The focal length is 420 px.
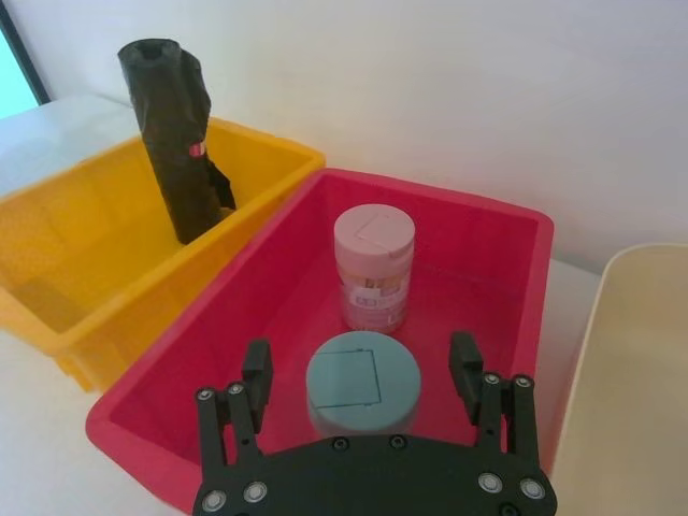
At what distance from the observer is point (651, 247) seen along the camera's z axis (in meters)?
0.25

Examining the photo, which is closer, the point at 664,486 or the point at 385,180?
the point at 664,486

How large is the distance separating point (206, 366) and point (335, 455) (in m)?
0.16

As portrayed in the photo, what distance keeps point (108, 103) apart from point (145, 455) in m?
0.61

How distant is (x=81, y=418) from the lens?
10.14 inches

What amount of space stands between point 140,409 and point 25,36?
30.46 inches

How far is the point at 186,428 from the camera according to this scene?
0.24 meters

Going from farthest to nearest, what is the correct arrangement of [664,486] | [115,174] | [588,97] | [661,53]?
[115,174] > [588,97] > [661,53] > [664,486]

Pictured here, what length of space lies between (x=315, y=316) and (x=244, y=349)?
5.6 cm

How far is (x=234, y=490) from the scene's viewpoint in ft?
0.33

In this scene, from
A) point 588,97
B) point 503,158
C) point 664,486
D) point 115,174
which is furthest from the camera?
point 115,174

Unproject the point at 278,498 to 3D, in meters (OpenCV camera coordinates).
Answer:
(-0.016, 0.057, 0.099)

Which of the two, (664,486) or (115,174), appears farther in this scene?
(115,174)

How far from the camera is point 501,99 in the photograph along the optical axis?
1.030 feet

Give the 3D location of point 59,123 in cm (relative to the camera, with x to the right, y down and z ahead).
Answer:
(-39.0, -18.4, 57.0)

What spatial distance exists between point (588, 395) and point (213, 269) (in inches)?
10.00

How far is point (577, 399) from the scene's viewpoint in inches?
10.18

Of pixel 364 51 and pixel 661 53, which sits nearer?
pixel 661 53

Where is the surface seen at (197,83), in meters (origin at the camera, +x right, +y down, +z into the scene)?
(-0.105, -0.124, 0.297)

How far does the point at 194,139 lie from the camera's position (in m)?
0.31

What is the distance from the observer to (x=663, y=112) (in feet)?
0.86

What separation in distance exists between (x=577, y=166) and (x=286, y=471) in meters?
0.30

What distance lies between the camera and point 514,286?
310 millimetres
